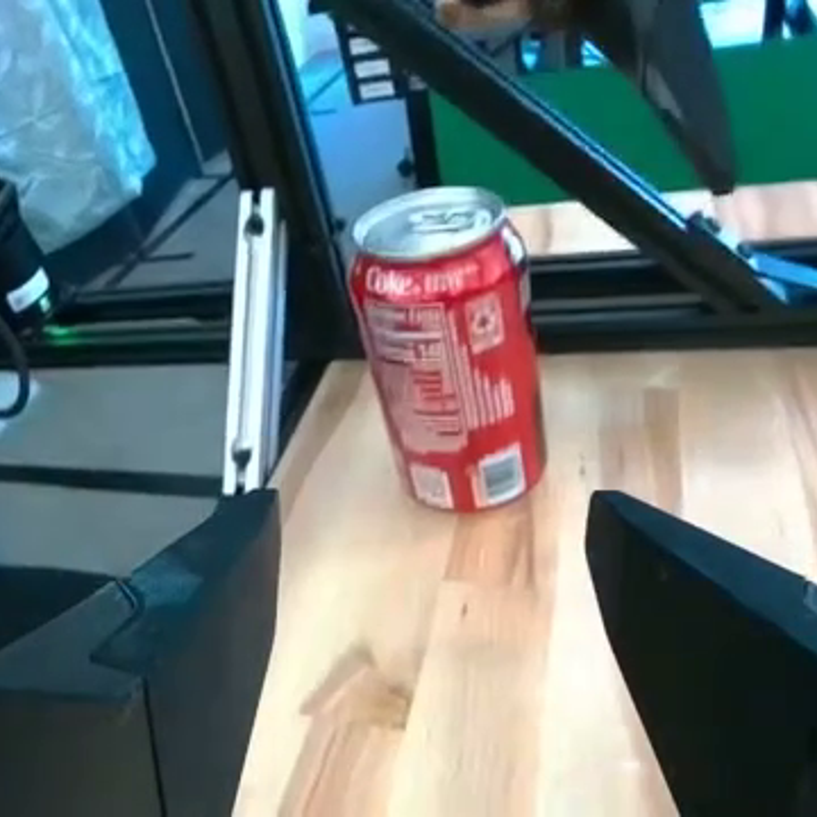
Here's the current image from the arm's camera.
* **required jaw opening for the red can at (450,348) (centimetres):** 6
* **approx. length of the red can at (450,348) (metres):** 0.13
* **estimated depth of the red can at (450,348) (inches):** 10
